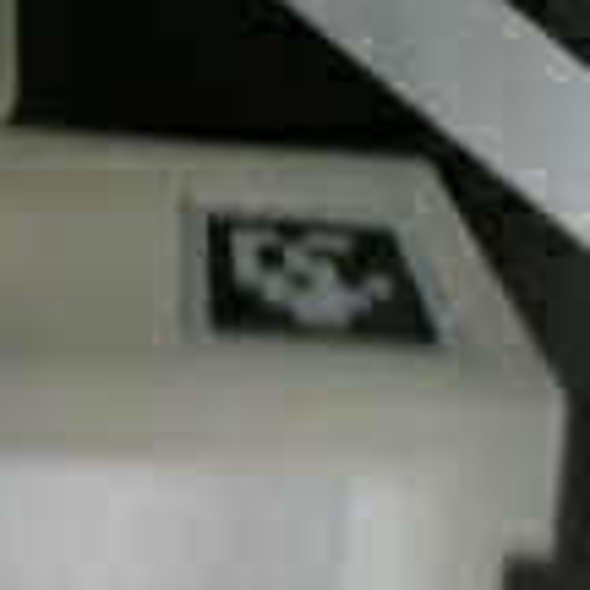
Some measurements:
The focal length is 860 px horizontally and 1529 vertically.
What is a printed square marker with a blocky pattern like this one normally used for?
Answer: It is normally used to help a camera identify something and work out its position and orientation.
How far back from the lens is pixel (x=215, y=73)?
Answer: 4.2 inches
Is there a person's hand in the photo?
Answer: No, there is no hand in view.
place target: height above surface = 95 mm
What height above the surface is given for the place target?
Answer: The given height above the surface is 95 mm.
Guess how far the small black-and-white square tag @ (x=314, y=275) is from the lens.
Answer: 3.3 inches
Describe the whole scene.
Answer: A blurry close-up shows a pale, off-white surface with a patterned black-and-white marker on top. The background is dark, and a light grey strip runs diagonally across the upper right corner.
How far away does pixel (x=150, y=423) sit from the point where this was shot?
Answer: 2.6 inches
